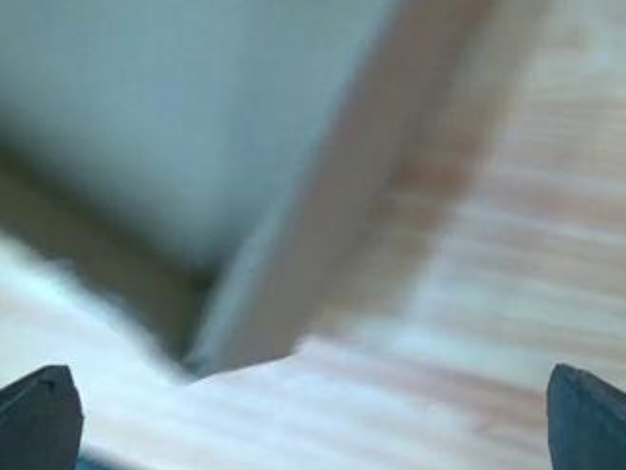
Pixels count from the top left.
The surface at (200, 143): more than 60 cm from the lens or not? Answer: No.
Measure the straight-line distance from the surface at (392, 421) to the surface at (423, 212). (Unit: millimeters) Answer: 67 mm.
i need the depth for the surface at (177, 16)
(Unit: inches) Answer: 10.9 in.
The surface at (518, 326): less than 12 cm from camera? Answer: No.
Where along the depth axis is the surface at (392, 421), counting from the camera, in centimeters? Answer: 25.6 cm.
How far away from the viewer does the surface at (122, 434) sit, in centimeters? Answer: 29.3 cm.
